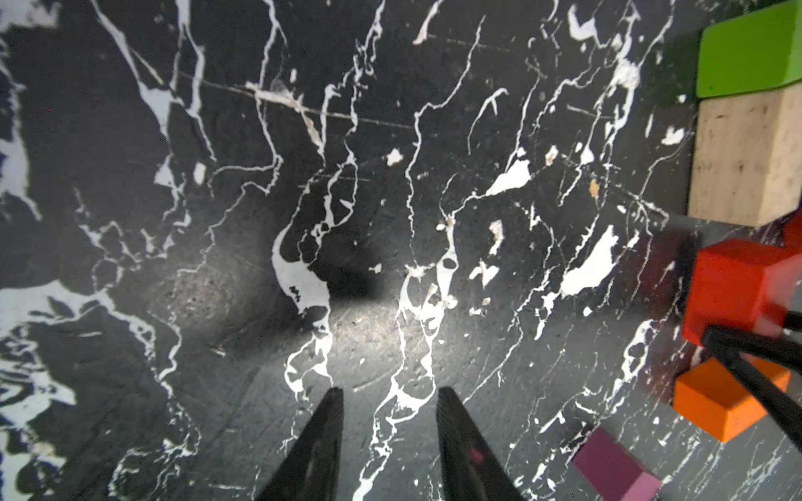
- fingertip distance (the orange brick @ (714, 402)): 9.2 inches.
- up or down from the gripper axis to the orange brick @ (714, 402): Down.
